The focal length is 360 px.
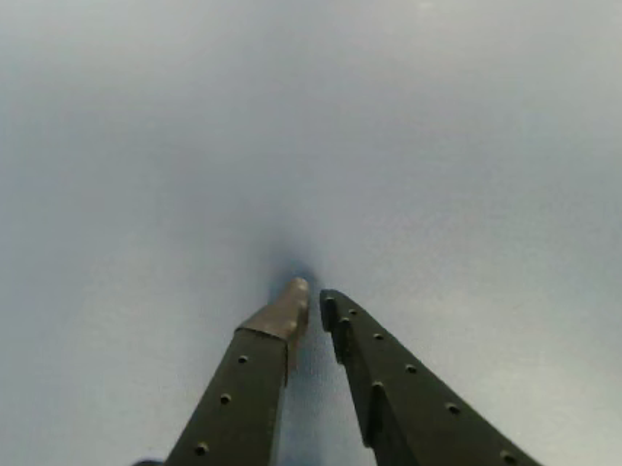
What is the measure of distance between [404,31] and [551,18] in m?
0.048

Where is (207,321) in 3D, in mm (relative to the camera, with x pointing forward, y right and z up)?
(122, -36, -30)

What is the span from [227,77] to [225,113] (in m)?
0.012

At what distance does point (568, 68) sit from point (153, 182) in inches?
5.56

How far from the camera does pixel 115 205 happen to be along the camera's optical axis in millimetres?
111

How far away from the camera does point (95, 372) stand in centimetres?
12.0

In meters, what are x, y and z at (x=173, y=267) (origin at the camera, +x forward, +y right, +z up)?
(0.117, -0.046, -0.012)

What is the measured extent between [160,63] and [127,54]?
0.038ft

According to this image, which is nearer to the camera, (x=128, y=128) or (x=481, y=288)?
(x=128, y=128)

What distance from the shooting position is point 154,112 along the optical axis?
108 mm

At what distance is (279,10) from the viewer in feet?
0.357

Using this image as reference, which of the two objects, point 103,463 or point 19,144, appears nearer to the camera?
point 19,144

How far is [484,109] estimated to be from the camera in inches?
4.76

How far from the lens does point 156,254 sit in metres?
0.116

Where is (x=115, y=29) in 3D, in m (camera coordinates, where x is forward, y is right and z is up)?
(0.102, -0.064, 0.066)

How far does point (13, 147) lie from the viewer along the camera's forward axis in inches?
4.08

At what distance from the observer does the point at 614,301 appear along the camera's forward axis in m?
0.138

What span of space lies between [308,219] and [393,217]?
0.027 metres

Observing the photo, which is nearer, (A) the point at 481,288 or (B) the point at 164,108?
(B) the point at 164,108

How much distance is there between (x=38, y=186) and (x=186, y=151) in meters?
0.051

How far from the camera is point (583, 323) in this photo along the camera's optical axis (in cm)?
13.8
